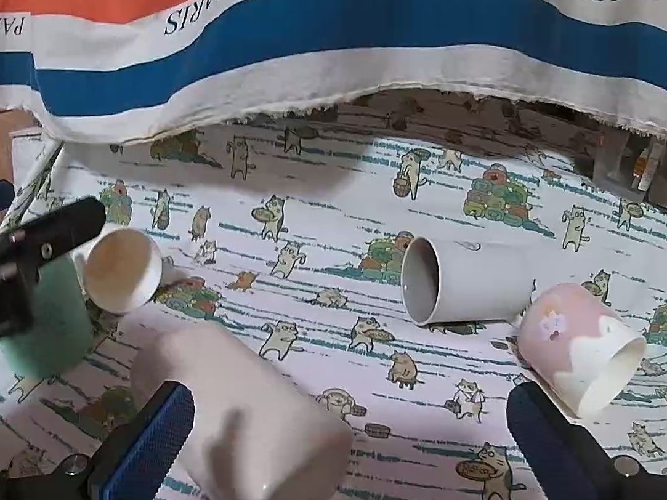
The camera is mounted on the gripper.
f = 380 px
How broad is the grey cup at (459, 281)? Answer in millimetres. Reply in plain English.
To grasp the grey cup at (459, 281), the gripper must open about 71 millimetres.
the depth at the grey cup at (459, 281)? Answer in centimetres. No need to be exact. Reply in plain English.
From the lens, the grey cup at (459, 281) is about 31 centimetres away.
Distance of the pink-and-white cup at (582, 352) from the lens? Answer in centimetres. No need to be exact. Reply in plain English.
The distance between the lens and the pink-and-white cup at (582, 352) is 23 centimetres.
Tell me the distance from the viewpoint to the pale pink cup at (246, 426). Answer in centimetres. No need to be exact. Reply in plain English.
The z-distance from the camera to the pale pink cup at (246, 426) is 15 centimetres.
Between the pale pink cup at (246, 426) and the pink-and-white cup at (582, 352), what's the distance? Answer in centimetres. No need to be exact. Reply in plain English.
The estimated distance from the pink-and-white cup at (582, 352) to the pale pink cup at (246, 426) is 23 centimetres.
